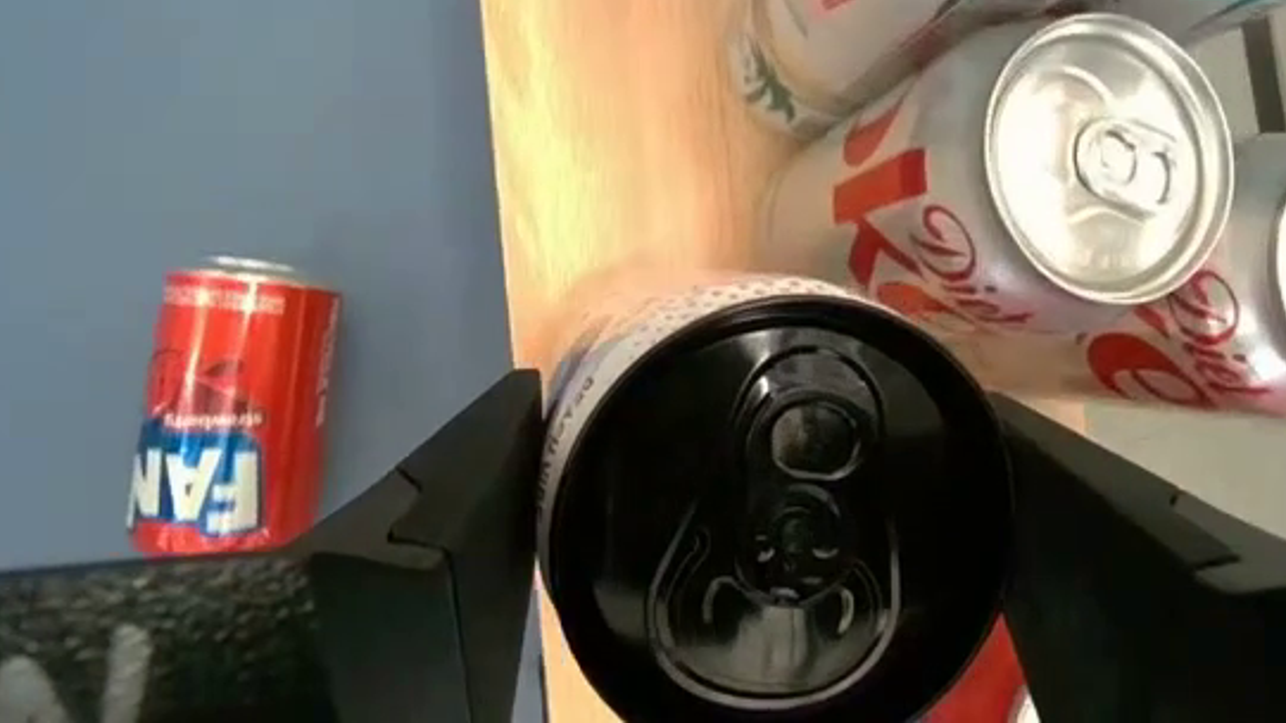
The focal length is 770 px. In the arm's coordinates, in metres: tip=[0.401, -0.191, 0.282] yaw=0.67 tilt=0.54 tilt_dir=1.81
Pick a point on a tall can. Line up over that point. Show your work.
Tall can: pixel (776, 541)
Where the gripper would land: (775, 430)
Gap right in the image ≈ -0.007 m
Gap up in the image ≈ -0.011 m
Image right, in the arm's axes = (cos(yaw), sin(yaw)) = (cos(0.67), sin(0.67)) = (0.784, 0.621)
Image up, in the arm's axes = (-sin(yaw), cos(yaw)) = (-0.621, 0.784)
Move = gap right × image right + gap up × image up = -0.007 × (0.784, 0.621) + (-0.011) × (-0.621, 0.784) = (0.001, -0.013) m
New position = tip + move = (0.401, -0.191) + (0.001, -0.013) = (0.402, -0.204) m
Length of the move = √(0.001² + (-0.013)²) = 0.013 m
Lined up already (within 0.02 m)? 0.013 < 0.02, so yes
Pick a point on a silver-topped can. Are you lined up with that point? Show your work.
Silver-topped can: pixel (1013, 198)
Where the gripper would land: (775, 430)
Gap right in the image ≈ 0.048 m
Gap up in the image ≈ 0.040 m
Image right, in the arm's axes = (cos(yaw), sin(yaw)) = (cos(0.67), sin(0.67)) = (0.784, 0.621)
Image up, in the arm's axes = (-sin(yaw), cos(yaw)) = (-0.621, 0.784)
Move = gap right × image right + gap up × image up = 0.048 × (0.784, 0.621) + 0.040 × (-0.621, 0.784) = (0.013, 0.061) m
New position = tip + move = (0.401, -0.191) + (0.013, 0.061) = (0.414, -0.130) m
Length of the move = √(0.013² + 0.061²) = 0.062 m
Lined up (within 0.02 m)? 0.062 ≥ 0.02, so no
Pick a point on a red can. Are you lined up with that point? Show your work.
Red can: pixel (231, 448)
Where the gripper would land: (775, 430)
Gap right in the image ≈ -0.140 m
Gap up in the image ≈ -0.016 m
Image right, in the arm's axes = (cos(yaw), sin(yaw)) = (cos(0.67), sin(0.67)) = (0.784, 0.621)
Image up, in the arm's axes = (-sin(yaw), cos(yaw)) = (-0.621, 0.784)
Move = gap right × image right + gap up × image up = -0.140 × (0.784, 0.621) + (-0.016) × (-0.621, 0.784) = (-0.100, -0.099) m
New position = tip + move = (0.401, -0.191) + (-0.100, -0.099) = (0.301, -0.290) m
Length of the move = √((-0.100)² + (-0.099)²) = 0.141 m
Lined up (within 0.02 m)? 0.141 ≥ 0.02, so no
